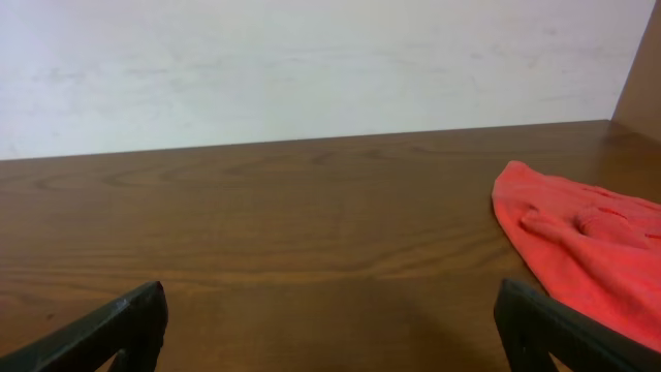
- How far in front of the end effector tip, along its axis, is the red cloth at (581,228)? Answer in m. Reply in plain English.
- Still 0.24m.
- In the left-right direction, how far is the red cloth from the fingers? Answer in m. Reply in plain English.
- Best guess: 0.28m right.
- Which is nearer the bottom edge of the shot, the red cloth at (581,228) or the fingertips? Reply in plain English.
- The fingertips are nearer the bottom of the shot than the red cloth at (581,228).
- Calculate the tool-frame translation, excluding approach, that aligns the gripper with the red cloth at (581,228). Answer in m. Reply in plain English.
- It's 0.28m right and 0.12m down in the gripper's frame.
